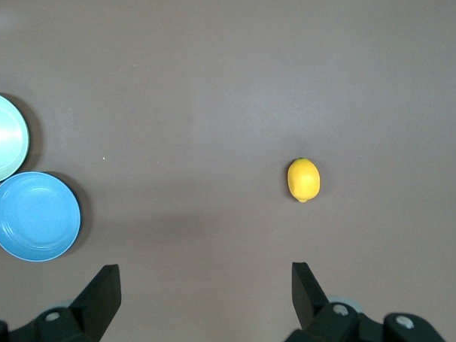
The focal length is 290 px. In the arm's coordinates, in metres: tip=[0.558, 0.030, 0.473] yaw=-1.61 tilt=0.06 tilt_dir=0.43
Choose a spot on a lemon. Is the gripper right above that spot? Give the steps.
Lemon: pixel (302, 174)
Where the gripper would land: (224, 177)
Offset right in the picture ≈ 0.157 m
Offset up in the picture ≈ 0.008 m
Picture right, in the arm's axes = (cos(yaw), sin(yaw)) = (cos(-1.61), sin(-1.61)) = (-0.039, -0.999)
Picture up, in the arm's axes = (-sin(yaw), cos(yaw)) = (0.999, -0.039)
Move = offset right × picture right + offset up × picture up = 0.157 × (-0.039, -0.999) + 0.008 × (0.999, -0.039) = (0.002, -0.157) m
Target = tip + move = (0.558, 0.030) + (0.002, -0.157) = (0.560, -0.127) m
Length of the move = √(0.002² + (-0.157)²) = 0.157 m
Lined up (within 0.02 m)? 0.157 ≥ 0.02, so no
